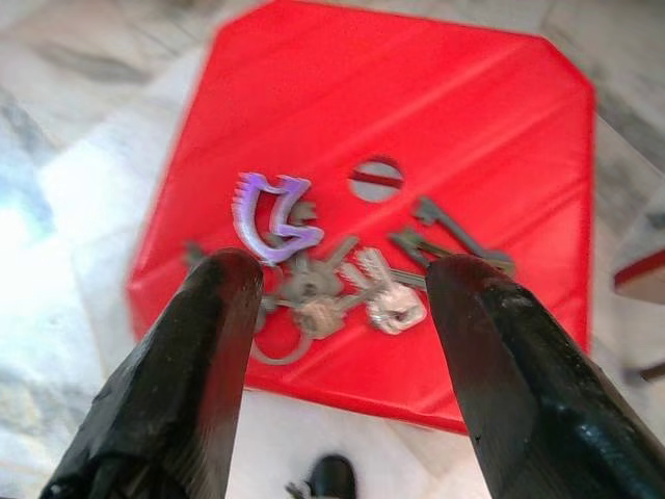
Input: how far is it the spot at 236,82 to the purple charm at pixel 273,220
(Unit: centimetres)
Output: Straight line: 10.6 centimeters.
Input: Answer this for the image: the spot at 314,340 closer to the camera than the spot at 236,82?
Output: Yep.
Input: is the camera less than 60 centimeters away from the purple charm at pixel 273,220
Output: Yep.
Input: camera to the spot at 344,382 distance pls
(Unit: centimetres)
Output: 22.6 centimeters, roughly.
Input: Which object, the spot at 223,169 or the spot at 297,358, has more distance to the camera?
Output: The more distant is the spot at 223,169.
Input: The spot at 643,384: more than 33 centimeters from the lens or not?
Output: Yep.
Input: What depth would a depth sensor at the camera report for the spot at 216,218? (Unit: centimetres)
Output: Depth: 25.4 centimeters.
